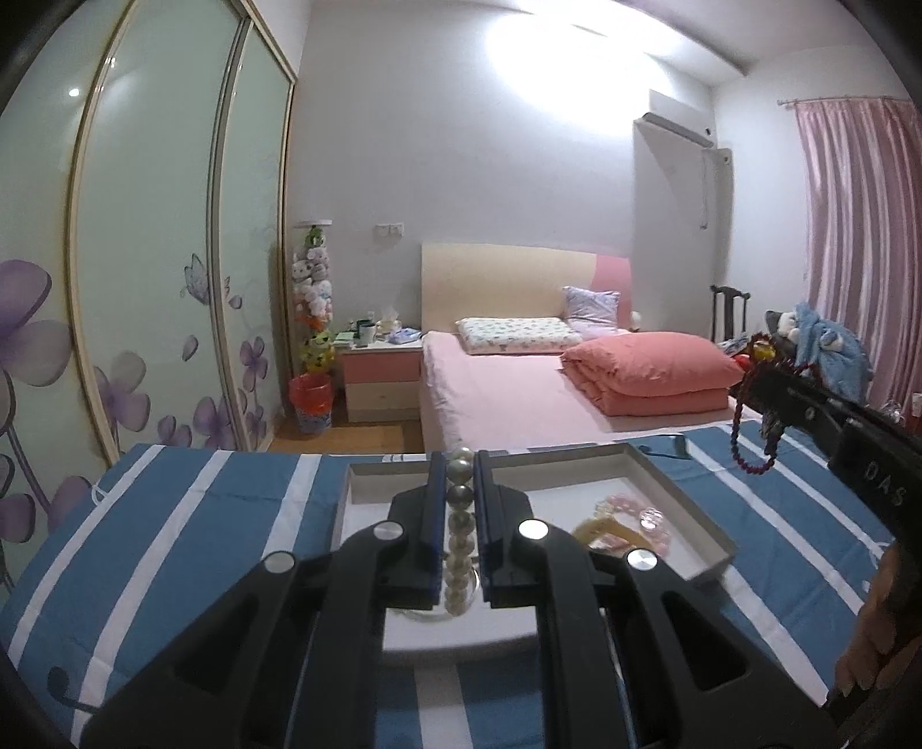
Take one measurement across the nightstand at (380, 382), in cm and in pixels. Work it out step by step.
Physical span: about 45.8 cm
Endpoints: (379, 341), (382, 421)
Span in pixels = sqrt((382 - 379)^2 + (421 - 341)^2) = 80 px
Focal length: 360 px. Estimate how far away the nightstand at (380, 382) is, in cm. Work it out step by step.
Distance from the camera = focal length * physical span / span in pixels = 360 * 45.8 / 80 = 206.1 cm
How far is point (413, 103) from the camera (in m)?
1.741
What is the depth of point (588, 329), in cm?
204.1
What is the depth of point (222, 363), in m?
1.249
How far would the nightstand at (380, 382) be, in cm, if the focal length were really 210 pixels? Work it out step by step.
Distance from the camera = focal length * physical span / span in pixels = 210 * 45.8 / 80 = 120.2 cm
